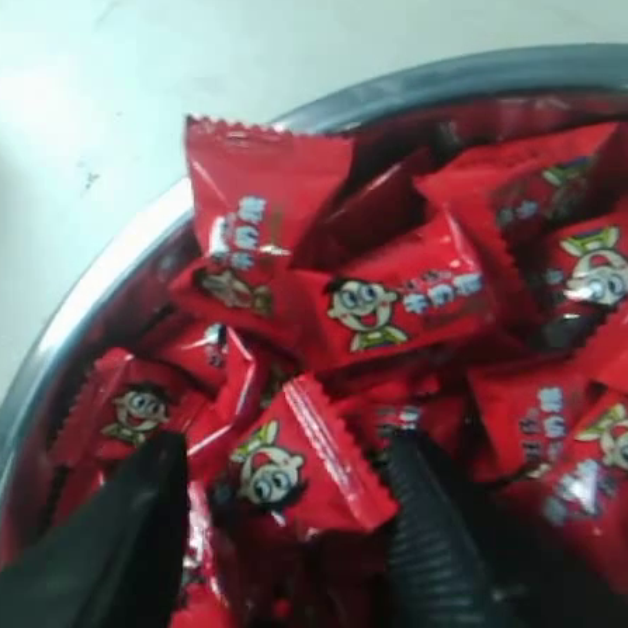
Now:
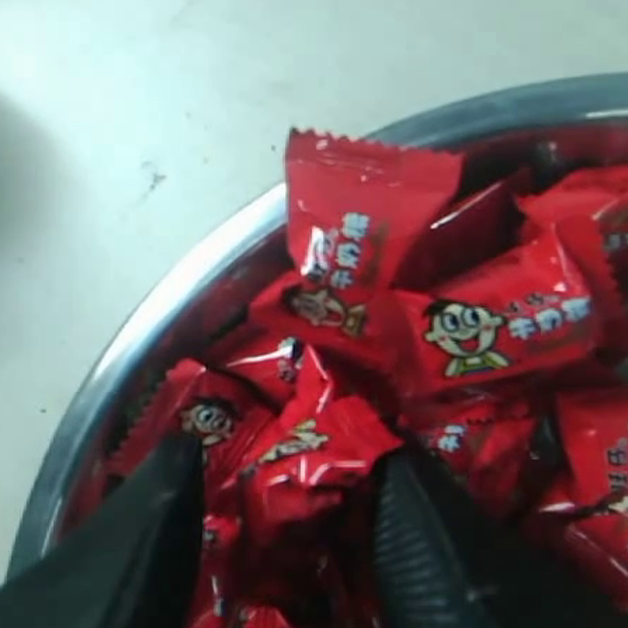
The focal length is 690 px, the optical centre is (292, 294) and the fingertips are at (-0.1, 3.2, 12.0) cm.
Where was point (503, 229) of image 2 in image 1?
[414, 208]
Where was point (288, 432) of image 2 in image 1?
[224, 415]
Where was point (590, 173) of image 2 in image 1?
[480, 150]
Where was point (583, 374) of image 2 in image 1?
[492, 346]
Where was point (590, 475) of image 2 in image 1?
[505, 445]
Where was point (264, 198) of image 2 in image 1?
[177, 188]
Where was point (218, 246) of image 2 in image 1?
[137, 237]
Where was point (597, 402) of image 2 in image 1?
[506, 373]
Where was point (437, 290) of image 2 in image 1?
[341, 269]
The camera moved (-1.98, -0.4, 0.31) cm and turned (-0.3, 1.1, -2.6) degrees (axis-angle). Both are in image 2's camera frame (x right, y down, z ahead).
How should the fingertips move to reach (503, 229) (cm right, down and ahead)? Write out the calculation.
In image 1: (414, 208)
Lens distortion: small
Corrected for the turn = (414, 208) rotated by (0.3, -1.1, 2.6) degrees = (404, 210)
Shift in x = 404 − 503 = -99 px
Pixels from centre = 404 − 292 = 112 px
Depth = (focal length × move right − pixels from centre × move ahead) ÷ shift = (690 × (-1.98) − 112 × 0.31) ÷ (-99) = (-1366.2 − 34.72) ÷ (-99) = -1400.92 ÷ (-99) = 14.2 cm
Right of the camera = (x − centre x) × depth ÷ focal length = (503 − 292) × 14.2 ÷ 690 = 4.3 cm
Down from the camera = (y − centre y) × depth ÷ focal length = (229 − 294) × 14.2 ÷ 690 = -1.3 cm
Offset = (right, down, depth) − fingertips = (4.3, -1.3, 14.2) − (-0.1, 3.2, 12.0) = (4.4, -4.5, 2.2) cm
Is that point where the fingertips would close? no
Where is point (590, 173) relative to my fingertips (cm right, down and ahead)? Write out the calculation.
In image 1: (480, 150)
Lens distortion: small
Corrected for the turn = (480, 150) rotated by (0.3, -1.1, 2.6) degrees = (472, 155)
Shift in x = 472 − 590 = -118 px
Pixels from centre = 472 − 292 = 180 px
Depth = (focal length × move right − pixels from centre × move ahead) ÷ shift = (690 × (-1.98) − 180 × 0.31) ÷ (-118) = (-1366.2 − 55.8) ÷ (-118) = -1422 ÷ (-118) = 12.1 cm
Right of the camera = (x − centre x) × depth ÷ focal length = (590 − 292) × 12.1 ÷ 690 = 5.2 cm
Down from the camera = (y − centre y) × depth ÷ focal length = (173 − 294) × 12.1 ÷ 690 = -2.1 cm
Offset = (right, down, depth) − fingertips = (5.2, -2.1, 12.1) − (-0.1, 3.2, 12.0) = (5.3, -5.3, 0.1) cm
Is that point where the fingertips would close? no
